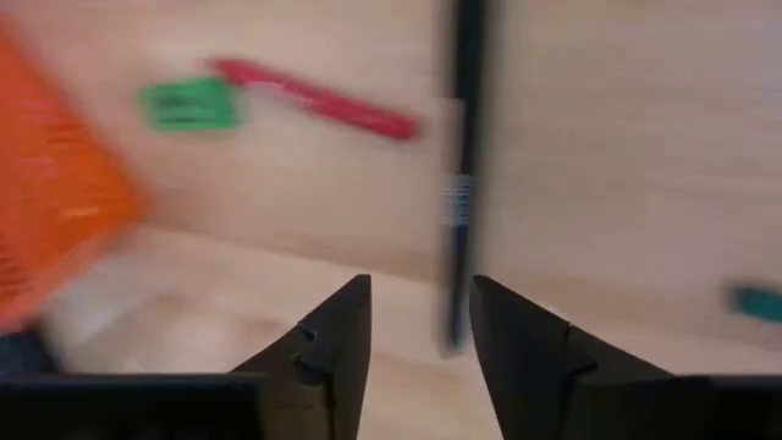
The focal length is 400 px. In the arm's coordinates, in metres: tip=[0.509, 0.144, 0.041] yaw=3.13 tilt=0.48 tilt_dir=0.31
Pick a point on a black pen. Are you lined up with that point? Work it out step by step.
Black pen: at (461, 171)
Going straight down, the gripper lands at: (468, 224)
Offset right in the image ~ -0.005 m
Offset up in the image ~ 0.019 m
Image right, in the arm's axes = (cos(yaw), sin(yaw)) = (cos(3.13), sin(3.13)) = (-1.000, 0.012)
Image up, in the arm's axes = (-sin(yaw), cos(yaw)) = (-0.012, -1.000)
Move = offset right * image right + offset up * image up = -0.005 * (-1.000, 0.012) + 0.019 * (-0.012, -1.000) = (0.005, -0.019) m
Goal = tip + move = (0.509, 0.144) + (0.005, -0.019) = (0.514, 0.125) m
Distance to move = sqrt(0.005**2 + (-0.019)**2) = 0.01965 m
Lined up (within 0.02 m)? 0.01965 < 0.02, so yes
